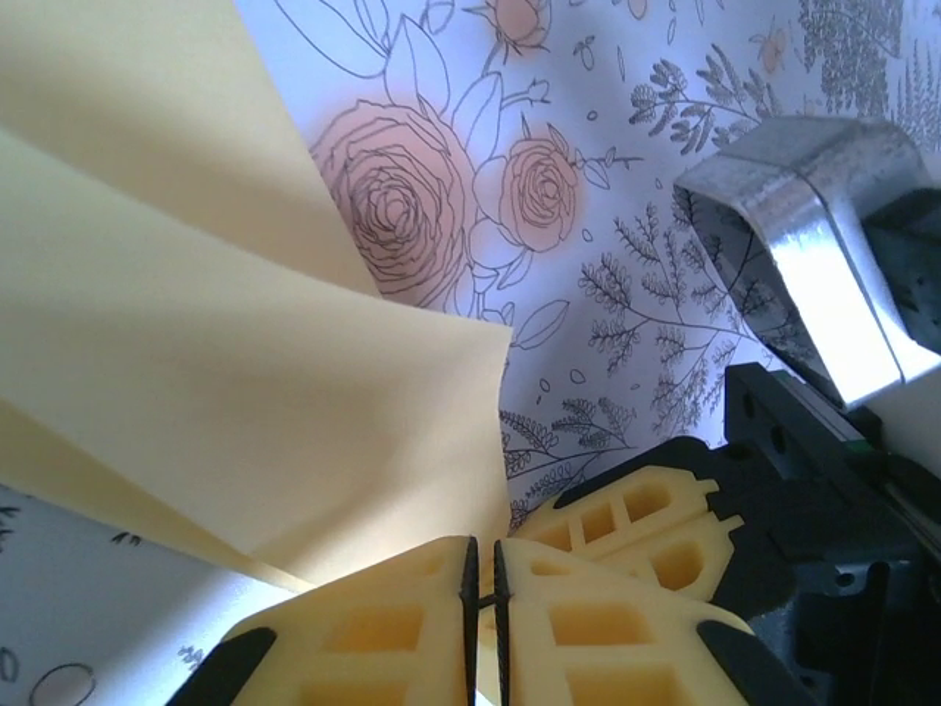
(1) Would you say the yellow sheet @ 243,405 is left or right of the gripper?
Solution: left
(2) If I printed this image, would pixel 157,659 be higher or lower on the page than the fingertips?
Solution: lower
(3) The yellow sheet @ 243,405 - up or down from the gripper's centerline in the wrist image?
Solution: up
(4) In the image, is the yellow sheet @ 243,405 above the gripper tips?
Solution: yes
